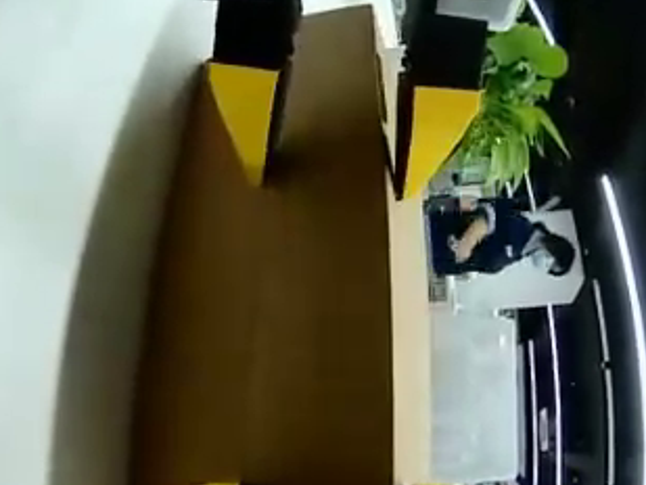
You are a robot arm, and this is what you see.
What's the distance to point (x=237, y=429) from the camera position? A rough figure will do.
5 in.

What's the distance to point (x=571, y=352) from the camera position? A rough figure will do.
183 in.

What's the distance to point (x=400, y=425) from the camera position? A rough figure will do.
5 in.

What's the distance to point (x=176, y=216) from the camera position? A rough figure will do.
7 in.

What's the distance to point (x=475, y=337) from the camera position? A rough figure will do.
44 in.

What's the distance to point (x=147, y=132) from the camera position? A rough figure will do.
7 in.

